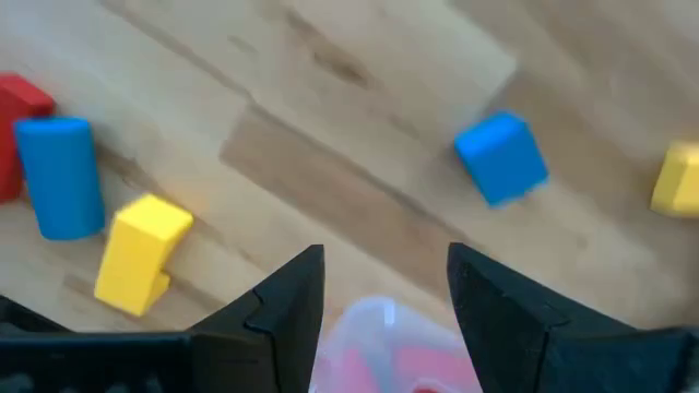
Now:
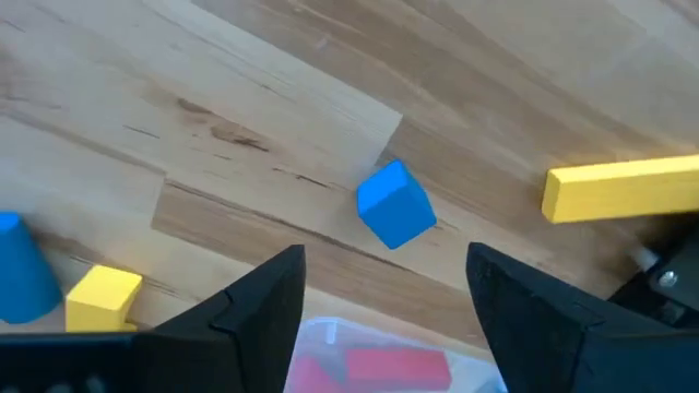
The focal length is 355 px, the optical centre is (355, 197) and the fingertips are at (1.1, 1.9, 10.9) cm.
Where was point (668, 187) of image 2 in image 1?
out of view
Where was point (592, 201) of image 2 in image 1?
out of view
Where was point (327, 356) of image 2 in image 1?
[372, 348]
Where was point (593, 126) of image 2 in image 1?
out of view
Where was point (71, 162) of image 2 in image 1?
[158, 69]
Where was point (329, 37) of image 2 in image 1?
out of view
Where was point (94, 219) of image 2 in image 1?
[161, 140]
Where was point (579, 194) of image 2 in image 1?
out of view
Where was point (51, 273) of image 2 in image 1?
[100, 195]
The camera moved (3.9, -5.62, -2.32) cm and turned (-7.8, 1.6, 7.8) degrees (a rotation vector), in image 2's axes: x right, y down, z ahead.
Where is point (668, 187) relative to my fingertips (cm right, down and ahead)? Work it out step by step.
In image 1: out of view, so can't triangulate
Depth ≈ 19.6 cm
Right of the camera ≈ 17.5 cm
Down from the camera ≈ -0.6 cm
Offset = (right, down, depth) - fingertips = (17.5, -0.6, 19.6) - (1.1, 1.9, 10.9) = (16.4, -2.5, 8.7) cm
Is that point where the fingertips would close? no
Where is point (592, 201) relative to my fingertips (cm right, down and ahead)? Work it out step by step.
In image 1: out of view, so can't triangulate
Depth ≈ 19.9 cm
Right of the camera = (x - centre x) * depth / focal length = (592 - 355) * 19.9 / 355 = 13.3 cm
Down from the camera = (y - centre y) * depth / focal length = (201 - 197) * 19.9 / 355 = 0.2 cm
Offset = (right, down, depth) - fingertips = (13.3, 0.2, 19.9) - (1.1, 1.9, 10.9) = (12.2, -1.7, 9.0) cm
Is that point where the fingertips would close? no
